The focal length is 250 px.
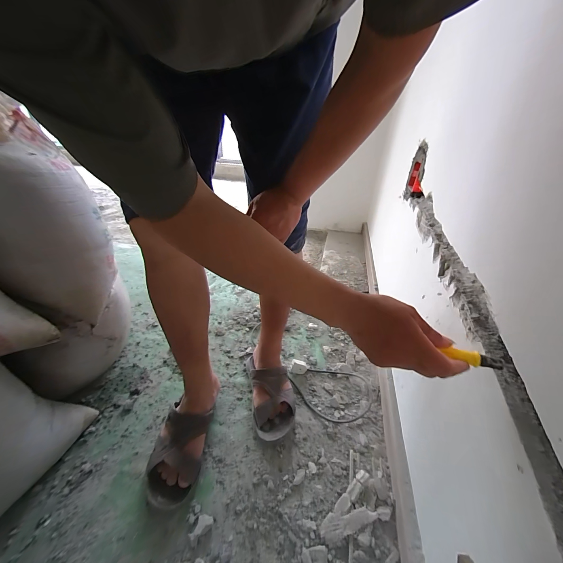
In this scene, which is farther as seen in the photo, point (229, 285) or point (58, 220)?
point (229, 285)

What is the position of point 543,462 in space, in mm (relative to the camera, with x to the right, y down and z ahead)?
(238, 164, 229)

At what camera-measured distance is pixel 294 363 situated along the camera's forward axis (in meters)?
0.733

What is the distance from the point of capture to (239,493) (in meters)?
0.505

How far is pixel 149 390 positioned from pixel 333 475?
0.511m

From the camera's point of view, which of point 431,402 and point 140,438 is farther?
point 140,438

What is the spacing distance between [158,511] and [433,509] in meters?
0.479

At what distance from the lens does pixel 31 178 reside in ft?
1.479

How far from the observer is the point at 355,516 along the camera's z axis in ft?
1.497

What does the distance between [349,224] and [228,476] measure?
1540 mm

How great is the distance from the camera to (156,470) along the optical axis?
20.16 inches

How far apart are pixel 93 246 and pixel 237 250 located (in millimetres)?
441

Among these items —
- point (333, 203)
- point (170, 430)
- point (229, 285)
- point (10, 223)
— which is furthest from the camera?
point (333, 203)

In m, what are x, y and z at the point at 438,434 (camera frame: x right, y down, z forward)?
(0.258, 0.252, 0.414)

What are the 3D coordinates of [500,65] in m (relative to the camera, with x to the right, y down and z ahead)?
(0.335, -0.331, 0.386)

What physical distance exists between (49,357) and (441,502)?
80.6 centimetres

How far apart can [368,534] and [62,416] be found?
0.659m

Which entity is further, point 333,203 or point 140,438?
point 333,203

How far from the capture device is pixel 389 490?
0.494 m

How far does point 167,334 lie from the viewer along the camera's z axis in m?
0.531

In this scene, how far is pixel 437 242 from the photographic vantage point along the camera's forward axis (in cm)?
54.2

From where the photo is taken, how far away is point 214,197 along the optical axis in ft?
0.966

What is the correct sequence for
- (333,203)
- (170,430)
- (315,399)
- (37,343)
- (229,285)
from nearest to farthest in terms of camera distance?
(37,343), (170,430), (315,399), (229,285), (333,203)
